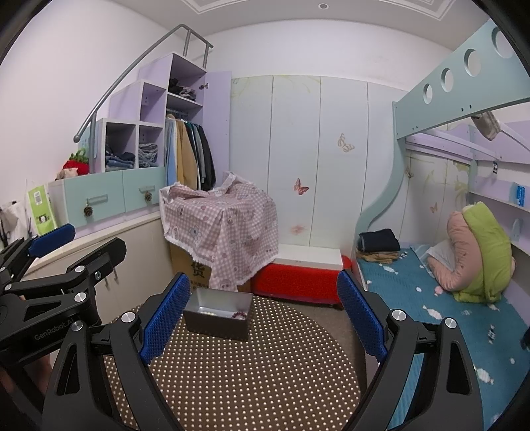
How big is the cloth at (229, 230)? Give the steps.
True span ~ 72.5 cm
Edge pixels: (192, 189), (262, 267)
Apparent span = sqrt((262 - 192)**2 + (267 - 189)**2) = 105 px
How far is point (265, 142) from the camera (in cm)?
163.2
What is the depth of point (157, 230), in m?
1.136
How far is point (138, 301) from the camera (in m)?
0.986
